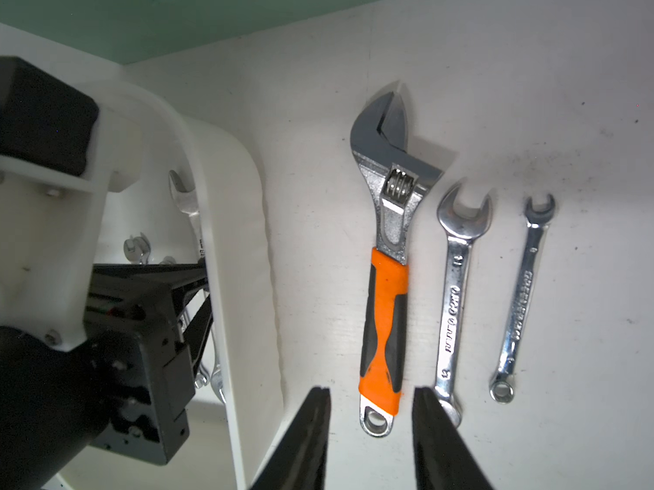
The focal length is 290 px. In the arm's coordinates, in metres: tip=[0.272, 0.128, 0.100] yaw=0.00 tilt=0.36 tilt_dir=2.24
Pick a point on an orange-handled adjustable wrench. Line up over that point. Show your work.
Orange-handled adjustable wrench: at (386, 303)
Going straight down, the gripper lands at: (397, 302)
Error right in the picture ~ -0.006 m
Error up in the picture ~ -0.001 m
Picture right, in the arm's axes = (cos(yaw), sin(yaw)) = (cos(0.00), sin(0.00)) = (1.000, 0.000)
Picture up, in the arm's axes = (-sin(yaw), cos(yaw)) = (0.000, 1.000)
Move = error right * picture right + error up * picture up = -0.006 * (1.000, 0.000) + (-0.001) * (0.000, 1.000) = (-0.006, -0.001) m
Target = tip + move = (0.272, 0.128) + (-0.006, -0.001) = (0.266, 0.127) m
Length of the move = sqrt((-0.006)**2 + (-0.001)**2) = 0.006 m
Lined up before the move (within 0.02 m)? 0.006 < 0.02, so yes
